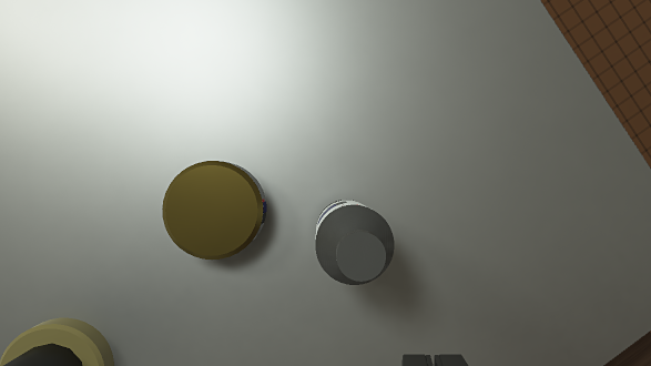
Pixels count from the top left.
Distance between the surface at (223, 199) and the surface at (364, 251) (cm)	16.0
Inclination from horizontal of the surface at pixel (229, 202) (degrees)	0
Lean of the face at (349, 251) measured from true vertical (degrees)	90
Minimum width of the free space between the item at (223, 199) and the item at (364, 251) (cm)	4.7
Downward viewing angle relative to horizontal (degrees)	89
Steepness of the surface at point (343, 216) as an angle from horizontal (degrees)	63
